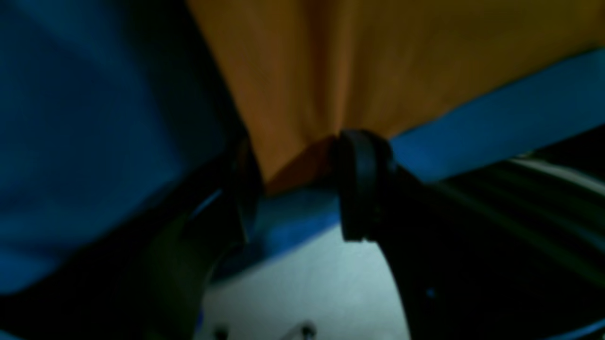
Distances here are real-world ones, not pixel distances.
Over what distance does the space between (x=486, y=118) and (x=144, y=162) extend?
0.497ft

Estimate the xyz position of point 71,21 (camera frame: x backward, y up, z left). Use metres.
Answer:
(-0.080, 0.048, 0.075)

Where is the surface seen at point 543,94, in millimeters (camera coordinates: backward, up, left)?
(-119, 37, -111)

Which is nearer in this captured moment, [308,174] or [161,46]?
[161,46]

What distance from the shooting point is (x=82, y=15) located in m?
0.080

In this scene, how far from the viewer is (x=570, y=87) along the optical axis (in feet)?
0.392

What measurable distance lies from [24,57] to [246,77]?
0.071 metres

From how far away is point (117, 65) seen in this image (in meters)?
0.087

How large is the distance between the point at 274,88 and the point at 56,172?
0.090 m

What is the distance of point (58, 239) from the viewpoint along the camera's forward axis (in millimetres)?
108

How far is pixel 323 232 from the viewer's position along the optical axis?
0.130 meters

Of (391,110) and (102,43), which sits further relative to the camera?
(391,110)

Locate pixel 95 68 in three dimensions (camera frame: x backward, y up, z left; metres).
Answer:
(-0.086, 0.035, 0.072)

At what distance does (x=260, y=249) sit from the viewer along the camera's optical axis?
0.128 m

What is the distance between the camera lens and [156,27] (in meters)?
0.084

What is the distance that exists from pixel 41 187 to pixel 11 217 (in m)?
0.020

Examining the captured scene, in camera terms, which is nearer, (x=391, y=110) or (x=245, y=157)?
(x=245, y=157)

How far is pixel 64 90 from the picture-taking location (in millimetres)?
87

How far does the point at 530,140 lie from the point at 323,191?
4.22 inches

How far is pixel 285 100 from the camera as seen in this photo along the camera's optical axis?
0.101 metres
